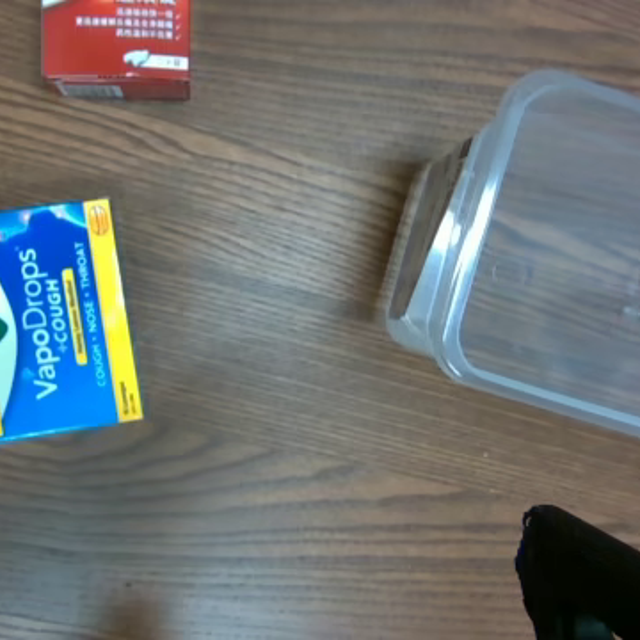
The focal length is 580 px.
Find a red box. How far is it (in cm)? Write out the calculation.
Pixel: (116, 41)
Edges: (43, 49), (189, 49)
Size in the image = 189 − 43 = 146 px
Physical size ≈ 6.9 cm
Depth = focal length × physical size ÷ size in the image = 580 × 6.9 ÷ 146 = 27.4 cm
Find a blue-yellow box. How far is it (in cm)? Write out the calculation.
Pixel: (32, 256)
Edges: (25, 209), (60, 432)
Size in the image = √((60 − 25)² + (432 − 209)²) = 226 px
Physical size ≈ 11.0 cm
Depth = focal length × physical size ÷ size in the image = 580 × 11.0 ÷ 226 = 28.2 cm
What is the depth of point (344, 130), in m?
0.32
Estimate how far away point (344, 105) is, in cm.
32.1
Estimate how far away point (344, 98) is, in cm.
32.1
